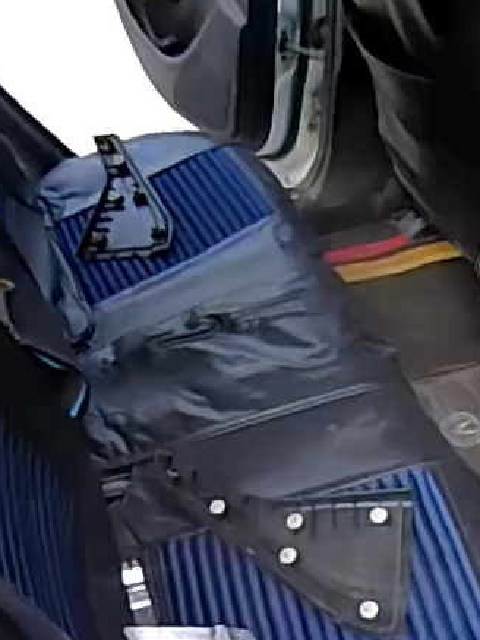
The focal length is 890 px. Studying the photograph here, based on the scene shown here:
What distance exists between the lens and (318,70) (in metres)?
1.780

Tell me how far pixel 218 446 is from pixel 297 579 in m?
0.210

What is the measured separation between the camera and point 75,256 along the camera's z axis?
1391mm

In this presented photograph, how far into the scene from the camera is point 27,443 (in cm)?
89.3

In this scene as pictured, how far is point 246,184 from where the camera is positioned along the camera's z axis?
1.433 m

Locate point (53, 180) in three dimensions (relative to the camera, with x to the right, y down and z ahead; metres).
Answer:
(-0.312, -0.229, 1.524)

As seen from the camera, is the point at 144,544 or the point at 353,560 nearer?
the point at 353,560

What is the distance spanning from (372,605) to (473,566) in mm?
111

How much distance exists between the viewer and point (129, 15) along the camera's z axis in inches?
75.26

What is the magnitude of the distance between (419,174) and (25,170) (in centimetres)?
63.3

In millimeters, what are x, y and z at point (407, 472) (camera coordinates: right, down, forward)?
(187, 172, 991)

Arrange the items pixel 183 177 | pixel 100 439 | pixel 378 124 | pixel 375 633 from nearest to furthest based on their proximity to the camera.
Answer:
pixel 375 633 < pixel 100 439 < pixel 183 177 < pixel 378 124

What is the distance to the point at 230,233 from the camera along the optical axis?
1355mm

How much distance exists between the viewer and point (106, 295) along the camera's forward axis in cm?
134.3

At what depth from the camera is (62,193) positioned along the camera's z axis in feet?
4.959

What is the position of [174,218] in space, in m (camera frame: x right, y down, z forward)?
(-0.099, -0.151, 1.386)

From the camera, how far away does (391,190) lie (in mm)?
1757

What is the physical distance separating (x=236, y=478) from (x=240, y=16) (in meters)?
1.000

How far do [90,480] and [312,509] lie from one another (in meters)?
0.265

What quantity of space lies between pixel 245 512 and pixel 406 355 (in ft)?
2.936

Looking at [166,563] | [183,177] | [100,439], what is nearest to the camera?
[166,563]

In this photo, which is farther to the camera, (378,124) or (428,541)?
(378,124)
